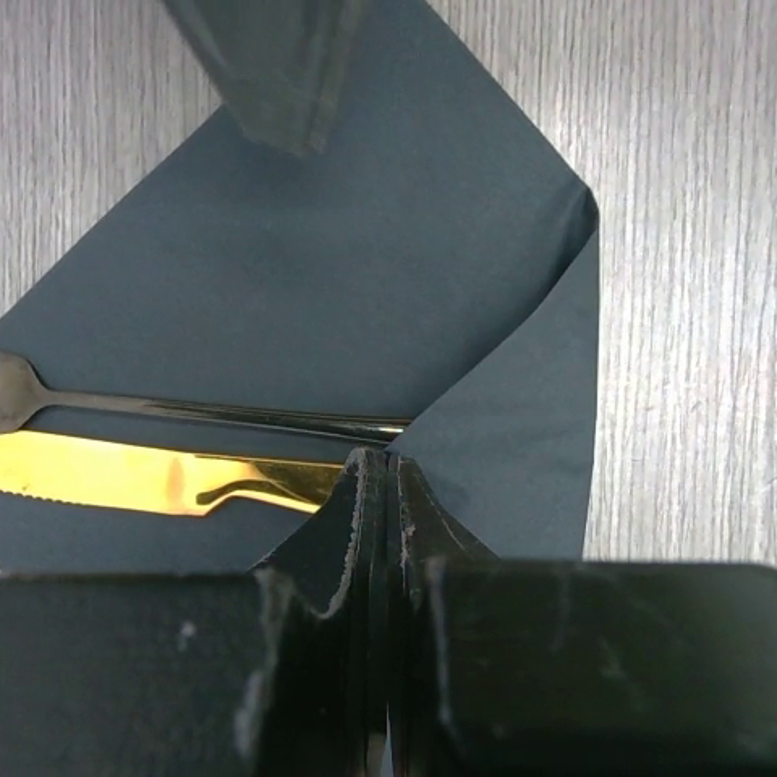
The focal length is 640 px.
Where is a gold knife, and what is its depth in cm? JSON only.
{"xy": [76, 470], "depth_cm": 18.0}
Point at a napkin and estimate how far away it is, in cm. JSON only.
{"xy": [407, 271], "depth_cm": 17.4}
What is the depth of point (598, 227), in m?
0.169
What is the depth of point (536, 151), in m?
0.169
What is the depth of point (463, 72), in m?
0.169
